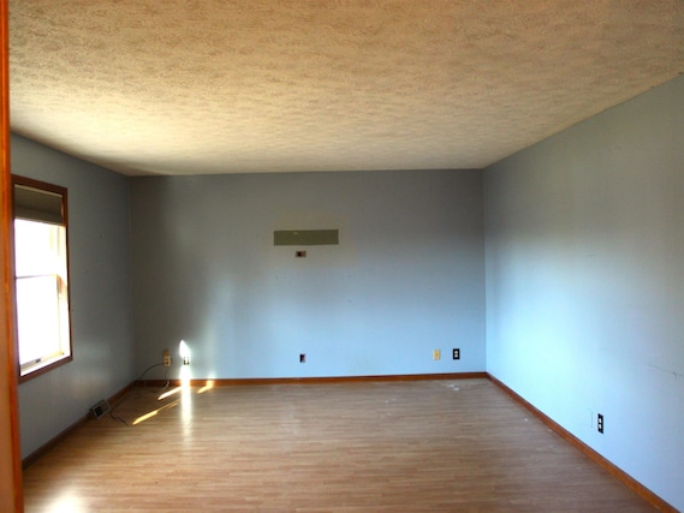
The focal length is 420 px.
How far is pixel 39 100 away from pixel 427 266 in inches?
157

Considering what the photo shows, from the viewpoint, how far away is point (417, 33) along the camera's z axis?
66.9 inches

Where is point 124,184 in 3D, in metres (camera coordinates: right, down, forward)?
(-2.50, -0.83, 4.76)

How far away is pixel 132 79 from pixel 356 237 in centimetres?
325

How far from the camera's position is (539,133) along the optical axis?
3445 millimetres

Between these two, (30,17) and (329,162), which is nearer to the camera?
(30,17)

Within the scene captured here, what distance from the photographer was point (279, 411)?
13.4ft

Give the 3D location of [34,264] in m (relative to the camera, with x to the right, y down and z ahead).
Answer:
(-2.47, 0.07, 3.29)

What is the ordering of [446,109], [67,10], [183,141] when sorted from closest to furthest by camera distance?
[67,10] → [446,109] → [183,141]

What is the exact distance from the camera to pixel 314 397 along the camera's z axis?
14.7 ft

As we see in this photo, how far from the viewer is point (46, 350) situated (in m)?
3.39

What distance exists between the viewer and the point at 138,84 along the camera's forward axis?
2.13 m

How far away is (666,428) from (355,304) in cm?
310

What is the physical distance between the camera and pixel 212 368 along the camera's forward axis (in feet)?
16.1

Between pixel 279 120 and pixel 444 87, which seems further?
pixel 279 120

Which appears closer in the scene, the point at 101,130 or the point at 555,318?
the point at 101,130

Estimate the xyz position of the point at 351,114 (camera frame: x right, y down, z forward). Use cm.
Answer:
(6, -93, 275)

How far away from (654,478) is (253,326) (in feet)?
12.4

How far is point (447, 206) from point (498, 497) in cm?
323

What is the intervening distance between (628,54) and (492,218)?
116 inches

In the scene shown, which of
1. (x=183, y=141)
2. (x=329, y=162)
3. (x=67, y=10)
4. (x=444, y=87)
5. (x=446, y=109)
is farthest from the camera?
(x=329, y=162)

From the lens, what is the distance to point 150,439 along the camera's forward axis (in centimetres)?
347

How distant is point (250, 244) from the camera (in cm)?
493
